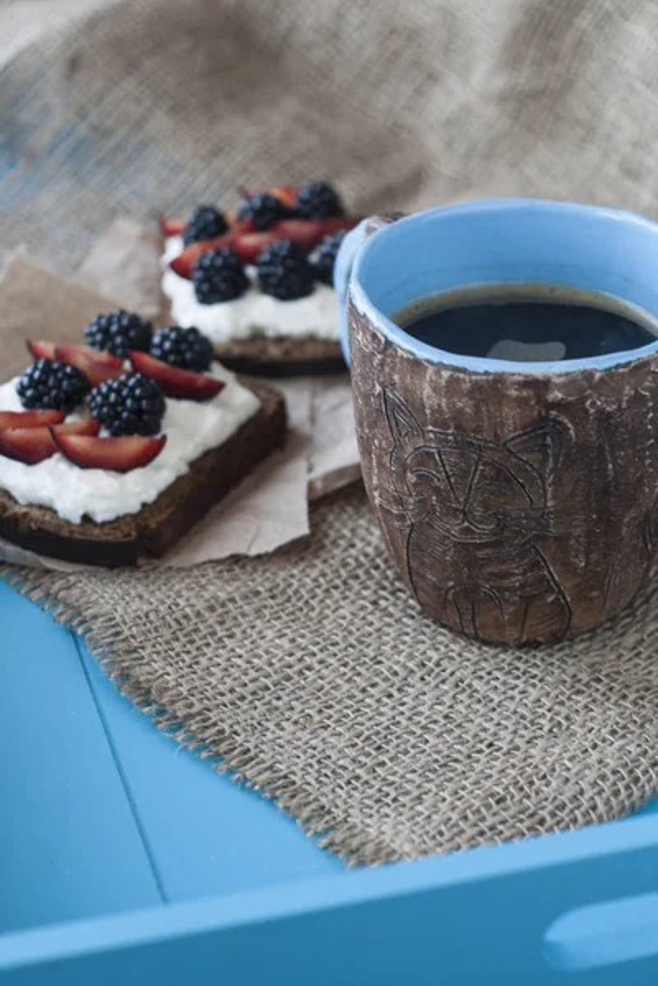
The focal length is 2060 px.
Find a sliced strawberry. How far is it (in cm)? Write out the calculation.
Position in the image: (291, 232)
Edges: (234, 248), (357, 219)
Size in the image = √((357 − 234)² + (248 − 219)²) = 126 px
True size ≈ 4.9 cm
Depth = focal length × true size ÷ size in the image = 2060 × 4.9 ÷ 126 = 80.1 cm
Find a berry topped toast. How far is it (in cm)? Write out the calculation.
Position in the image: (262, 278)
Edges: (237, 209), (296, 373)
Size in the image = √((296 − 237)² + (373 − 209)²) = 174 px
True size ≈ 6.6 cm
Depth = focal length × true size ÷ size in the image = 2060 × 6.6 ÷ 174 = 78.1 cm
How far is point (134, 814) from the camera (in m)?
0.595
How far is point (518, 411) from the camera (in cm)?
57.5
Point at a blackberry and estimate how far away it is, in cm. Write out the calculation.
Position in the image: (129, 405)
Edges: (89, 400), (163, 410)
Size in the image = √((163 − 89)² + (410 − 400)²) = 75 px
True size ≈ 2.5 cm
Depth = focal length × true size ÷ size in the image = 2060 × 2.5 ÷ 75 = 68.7 cm
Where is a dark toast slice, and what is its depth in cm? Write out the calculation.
Position in the image: (282, 357)
Edges: (216, 352), (344, 360)
Size in the image = √((344 − 216)² + (360 − 352)²) = 128 px
True size ≈ 4.8 cm
Depth = focal length × true size ÷ size in the image = 2060 × 4.8 ÷ 128 = 77.2 cm
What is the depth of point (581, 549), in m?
0.604
